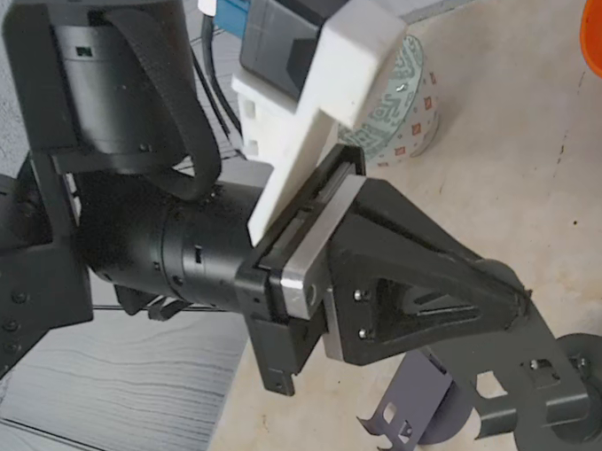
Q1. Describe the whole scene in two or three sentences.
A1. A black robot arm with a white bracket reaches across a light, worn tabletop, with its gripper over a dark grey metal stand-like object. Another similar object lies near the bottom, and a white container with green and red patterns sits behind the arm. Part of an orange round object shows at the right edge, and grey wood-look boards are visible on the left.

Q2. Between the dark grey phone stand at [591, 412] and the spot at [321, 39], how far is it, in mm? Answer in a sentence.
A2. The straight-line distance between the spot at [321, 39] and the dark grey phone stand at [591, 412] is 203 mm.

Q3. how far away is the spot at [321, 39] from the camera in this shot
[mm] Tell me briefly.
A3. The spot at [321, 39] is at a depth of 188 mm.

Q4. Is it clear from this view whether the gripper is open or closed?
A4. No, the fingers are seen from the side, so it isn't clear whether the gripper is open or closed.

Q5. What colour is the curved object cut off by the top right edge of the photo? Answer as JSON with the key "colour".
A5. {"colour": "orange"}

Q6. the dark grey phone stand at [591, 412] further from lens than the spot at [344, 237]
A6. Yes.

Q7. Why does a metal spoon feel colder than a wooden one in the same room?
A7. Metal conducts heat away from your hand faster than wood does.

